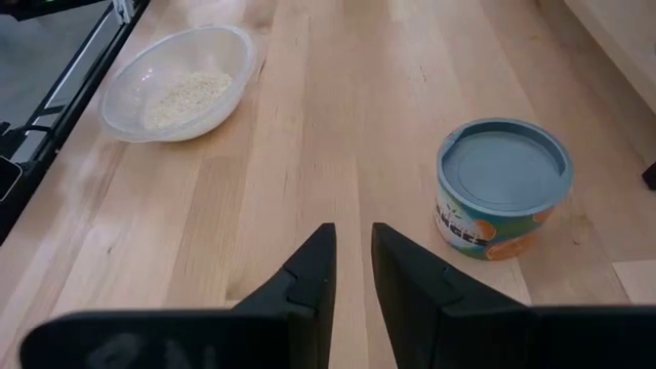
Say how far the tool tip is from the can. Roughly is fine.
118 millimeters
